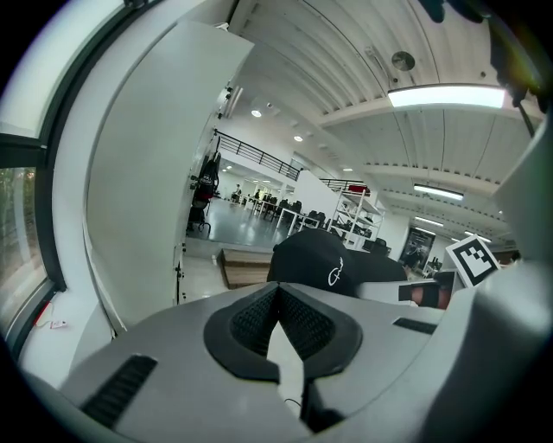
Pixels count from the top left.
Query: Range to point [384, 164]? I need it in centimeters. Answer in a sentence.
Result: The depth of point [384, 164] is 260.0 centimeters.
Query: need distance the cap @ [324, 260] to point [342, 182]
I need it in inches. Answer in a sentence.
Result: The distance separating the cap @ [324, 260] and point [342, 182] is roughly 374.4 inches.
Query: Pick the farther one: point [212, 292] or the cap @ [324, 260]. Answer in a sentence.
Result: Of point [212, 292] and the cap @ [324, 260], the one farther from the camera is point [212, 292].
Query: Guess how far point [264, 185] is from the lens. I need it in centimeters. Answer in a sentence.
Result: In camera coordinates, point [264, 185] has a depth of 810.0 centimeters.
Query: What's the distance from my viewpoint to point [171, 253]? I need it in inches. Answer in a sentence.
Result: From the lens, point [171, 253] is about 18.3 inches away.
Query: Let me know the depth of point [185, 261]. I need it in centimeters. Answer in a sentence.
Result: Point [185, 261] lies at roughly 154.7 centimeters from the camera.
